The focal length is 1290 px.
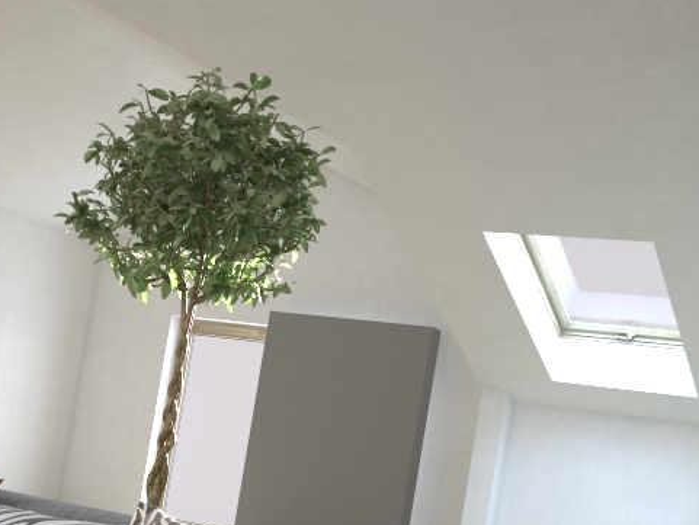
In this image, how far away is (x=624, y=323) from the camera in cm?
911

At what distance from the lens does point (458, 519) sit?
1071 cm

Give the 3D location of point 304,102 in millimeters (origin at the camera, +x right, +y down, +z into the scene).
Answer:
(-255, -885, 7420)

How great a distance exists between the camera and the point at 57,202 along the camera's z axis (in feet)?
39.0

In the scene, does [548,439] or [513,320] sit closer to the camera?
[513,320]

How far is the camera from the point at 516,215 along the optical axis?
7687mm

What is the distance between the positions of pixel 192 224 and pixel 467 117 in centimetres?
363

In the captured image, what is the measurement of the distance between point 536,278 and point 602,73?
2.63 metres

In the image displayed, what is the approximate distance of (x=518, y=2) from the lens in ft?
20.3

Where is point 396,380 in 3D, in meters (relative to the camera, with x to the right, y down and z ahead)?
(0.39, 1.00, 10.92)

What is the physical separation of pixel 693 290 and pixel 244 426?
5.48 metres

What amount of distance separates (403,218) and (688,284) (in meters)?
1.76

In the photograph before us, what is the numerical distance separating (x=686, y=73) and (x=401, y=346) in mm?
5120

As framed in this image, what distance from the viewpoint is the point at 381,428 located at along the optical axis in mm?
10875

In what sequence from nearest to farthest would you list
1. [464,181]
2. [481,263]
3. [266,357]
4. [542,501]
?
1. [464,181]
2. [481,263]
3. [542,501]
4. [266,357]

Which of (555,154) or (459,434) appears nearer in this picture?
(555,154)

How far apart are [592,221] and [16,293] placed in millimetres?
6366

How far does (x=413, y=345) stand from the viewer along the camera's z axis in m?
10.9

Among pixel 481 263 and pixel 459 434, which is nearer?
pixel 481 263

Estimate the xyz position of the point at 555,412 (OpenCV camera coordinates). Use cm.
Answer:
(155, 113, 968)

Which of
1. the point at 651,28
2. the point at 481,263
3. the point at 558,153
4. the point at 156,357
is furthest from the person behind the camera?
the point at 156,357

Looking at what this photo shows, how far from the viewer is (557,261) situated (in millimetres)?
8702

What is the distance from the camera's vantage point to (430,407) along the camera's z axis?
11.1m
